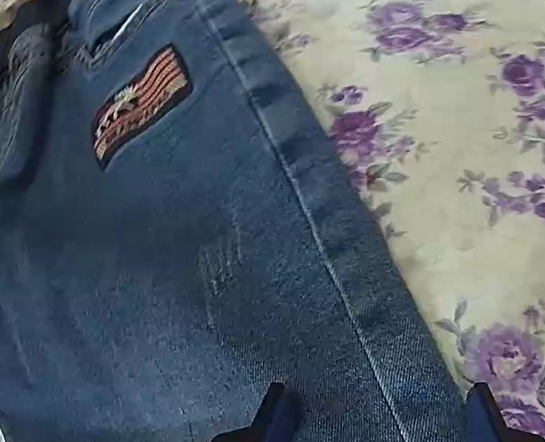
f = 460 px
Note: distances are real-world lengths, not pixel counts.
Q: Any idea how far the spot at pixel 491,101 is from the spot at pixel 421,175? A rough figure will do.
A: roughly 4 cm
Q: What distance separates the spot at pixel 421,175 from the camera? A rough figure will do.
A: I'd say 16 cm.
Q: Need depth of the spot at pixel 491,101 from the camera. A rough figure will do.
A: The spot at pixel 491,101 sits about 16 cm away.
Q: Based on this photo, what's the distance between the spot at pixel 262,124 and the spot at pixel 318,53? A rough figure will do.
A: Best guess: 6 cm.
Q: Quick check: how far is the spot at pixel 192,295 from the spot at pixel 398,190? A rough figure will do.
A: About 8 cm.
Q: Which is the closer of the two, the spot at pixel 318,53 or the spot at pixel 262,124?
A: The spot at pixel 262,124, it seems.
